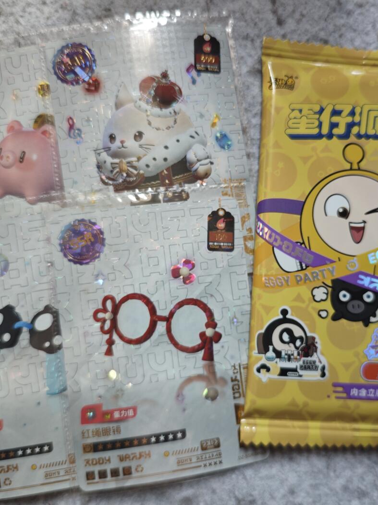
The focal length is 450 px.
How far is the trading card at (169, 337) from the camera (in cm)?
14.6
